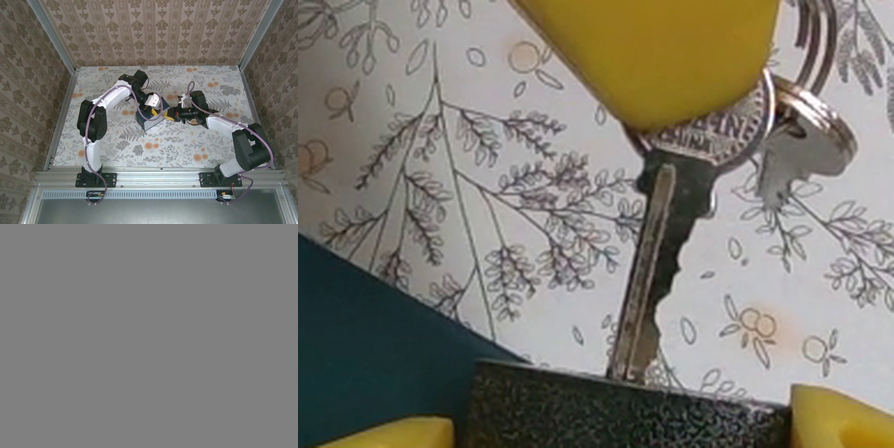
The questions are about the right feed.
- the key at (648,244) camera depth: 10.4 cm
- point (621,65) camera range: 8.3 cm
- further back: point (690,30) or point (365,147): point (365,147)
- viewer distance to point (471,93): 24.7 cm
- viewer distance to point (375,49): 25.4 cm
